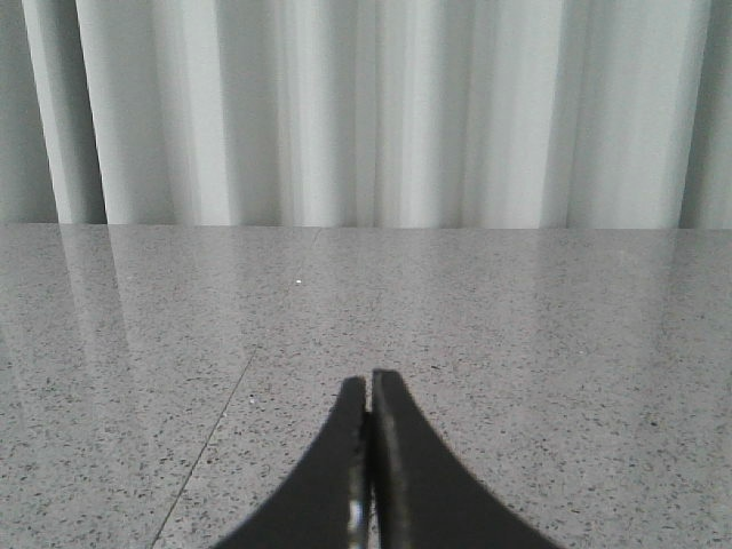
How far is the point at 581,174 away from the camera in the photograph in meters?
0.71

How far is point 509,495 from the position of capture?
0.26 metres

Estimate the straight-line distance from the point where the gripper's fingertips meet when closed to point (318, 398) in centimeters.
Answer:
22.5

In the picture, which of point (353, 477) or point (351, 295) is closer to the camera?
point (353, 477)

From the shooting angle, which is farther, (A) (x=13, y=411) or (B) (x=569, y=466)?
(A) (x=13, y=411)

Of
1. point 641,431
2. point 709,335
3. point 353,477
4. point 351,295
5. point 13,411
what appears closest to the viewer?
point 353,477

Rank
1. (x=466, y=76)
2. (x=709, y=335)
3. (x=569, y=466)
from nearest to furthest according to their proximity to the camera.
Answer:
(x=569, y=466), (x=709, y=335), (x=466, y=76)

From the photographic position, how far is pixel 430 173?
70.0 cm

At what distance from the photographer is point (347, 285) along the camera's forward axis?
522 mm

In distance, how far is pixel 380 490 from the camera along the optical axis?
0.299ft

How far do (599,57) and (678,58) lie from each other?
0.09m

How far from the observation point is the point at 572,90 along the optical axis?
2.195 ft

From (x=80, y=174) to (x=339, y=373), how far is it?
518mm

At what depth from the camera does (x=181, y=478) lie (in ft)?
0.88

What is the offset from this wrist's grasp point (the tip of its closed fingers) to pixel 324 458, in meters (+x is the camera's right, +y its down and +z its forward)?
(-0.007, -0.003, -0.035)

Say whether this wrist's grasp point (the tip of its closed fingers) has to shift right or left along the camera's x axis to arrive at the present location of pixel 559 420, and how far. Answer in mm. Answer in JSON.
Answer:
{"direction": "right", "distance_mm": 105}

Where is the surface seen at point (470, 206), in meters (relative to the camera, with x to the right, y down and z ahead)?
(0.131, -0.073, 0.730)

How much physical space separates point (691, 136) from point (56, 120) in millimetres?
763

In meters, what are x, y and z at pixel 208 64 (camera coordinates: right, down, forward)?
(-0.183, -0.225, 0.640)

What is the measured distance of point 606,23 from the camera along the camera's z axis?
651 millimetres

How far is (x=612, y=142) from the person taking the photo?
69.3 centimetres

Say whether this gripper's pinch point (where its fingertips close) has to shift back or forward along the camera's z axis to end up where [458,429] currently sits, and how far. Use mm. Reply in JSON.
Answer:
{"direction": "forward", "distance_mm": 186}

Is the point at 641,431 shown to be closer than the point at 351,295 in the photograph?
Yes

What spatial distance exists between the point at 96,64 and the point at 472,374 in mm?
566

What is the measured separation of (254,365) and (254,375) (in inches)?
0.56

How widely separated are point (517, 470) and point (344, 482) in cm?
22.2

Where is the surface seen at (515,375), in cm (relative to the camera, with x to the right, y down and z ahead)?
(9.3, 7.2, 35.9)
